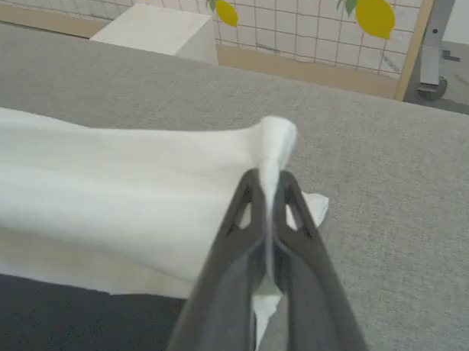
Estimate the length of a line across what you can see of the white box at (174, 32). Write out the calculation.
Actual size ≈ 24.8 cm
Opposite edges: (112, 21), (214, 40)
Apparent size = √((214 - 112)² + (40 - 21)²) = 104 px
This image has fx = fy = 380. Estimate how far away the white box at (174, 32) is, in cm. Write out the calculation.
Depth = focal length · actual size / apparent size = 380 · 24.8 / 104 = 90.6 cm
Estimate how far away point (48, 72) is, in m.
0.369
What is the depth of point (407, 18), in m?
0.723
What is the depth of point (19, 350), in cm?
18.0
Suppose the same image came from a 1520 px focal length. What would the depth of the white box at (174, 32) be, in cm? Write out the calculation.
Depth = focal length · actual size / apparent size = 1520 · 24.8 / 104 = 362.5 cm
